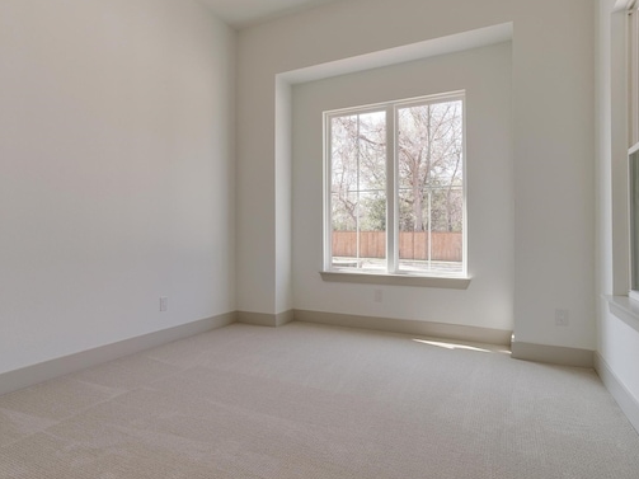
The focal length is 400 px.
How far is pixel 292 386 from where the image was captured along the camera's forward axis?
2514 millimetres

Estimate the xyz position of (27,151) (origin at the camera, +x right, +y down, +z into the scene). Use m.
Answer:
(-1.82, -0.54, 2.41)

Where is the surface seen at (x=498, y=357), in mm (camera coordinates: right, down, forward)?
(1371, 908, 3179)

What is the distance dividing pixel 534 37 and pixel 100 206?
3482 mm

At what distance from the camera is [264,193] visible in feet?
13.9

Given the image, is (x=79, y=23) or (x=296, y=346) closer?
(x=79, y=23)

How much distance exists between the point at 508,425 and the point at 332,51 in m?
3.37

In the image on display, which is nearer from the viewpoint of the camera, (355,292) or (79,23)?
(79,23)

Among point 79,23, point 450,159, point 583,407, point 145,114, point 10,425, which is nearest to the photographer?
point 10,425

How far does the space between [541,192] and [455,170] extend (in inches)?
34.4

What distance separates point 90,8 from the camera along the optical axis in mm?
2810

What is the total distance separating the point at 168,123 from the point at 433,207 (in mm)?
2566

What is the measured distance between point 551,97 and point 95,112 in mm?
3358

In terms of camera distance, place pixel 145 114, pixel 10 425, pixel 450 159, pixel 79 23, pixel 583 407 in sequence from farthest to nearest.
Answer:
1. pixel 450 159
2. pixel 145 114
3. pixel 79 23
4. pixel 583 407
5. pixel 10 425

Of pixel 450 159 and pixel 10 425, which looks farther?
pixel 450 159

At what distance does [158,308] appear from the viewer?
3.39 meters

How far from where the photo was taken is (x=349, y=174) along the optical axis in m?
4.33

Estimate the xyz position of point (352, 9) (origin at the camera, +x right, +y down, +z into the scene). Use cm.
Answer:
(30, -215, 377)

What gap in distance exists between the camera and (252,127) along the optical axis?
430cm

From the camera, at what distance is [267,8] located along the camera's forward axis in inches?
154

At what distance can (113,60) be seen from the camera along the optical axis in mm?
2988

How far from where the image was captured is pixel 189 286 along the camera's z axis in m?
3.73

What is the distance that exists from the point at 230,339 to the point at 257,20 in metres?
3.23
